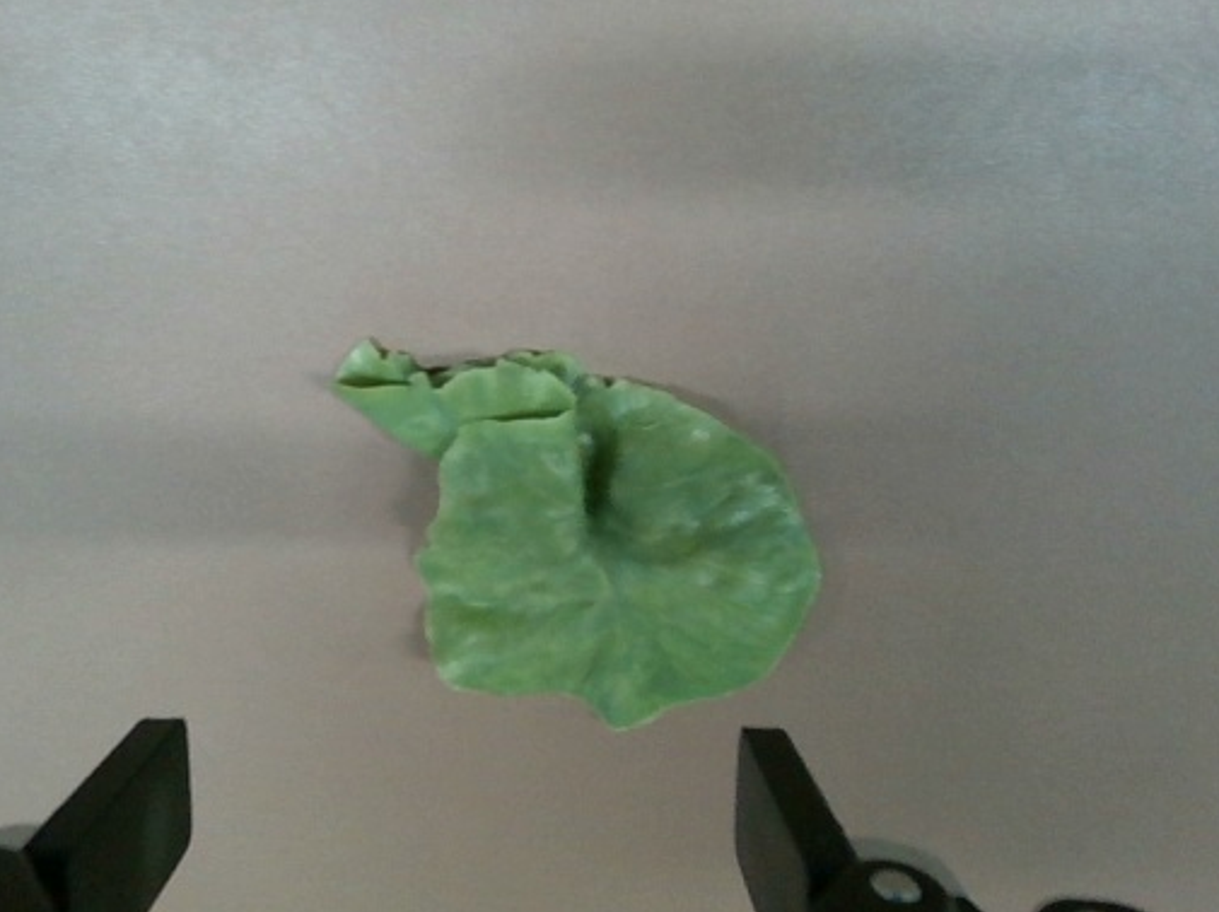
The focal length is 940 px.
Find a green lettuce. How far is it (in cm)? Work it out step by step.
Location: (616, 556)
Edges: (419, 563), (753, 442)
Size in pixels = sqrt((753 - 419)^2 + (563 - 442)^2) = 355 px
Actual size: about 10.1 cm
Depth = focal length * actual size / size in pixels = 940 * 10.1 / 355 = 26.7 cm
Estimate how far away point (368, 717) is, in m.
0.295
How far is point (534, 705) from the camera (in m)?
0.293
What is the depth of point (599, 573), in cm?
26.4
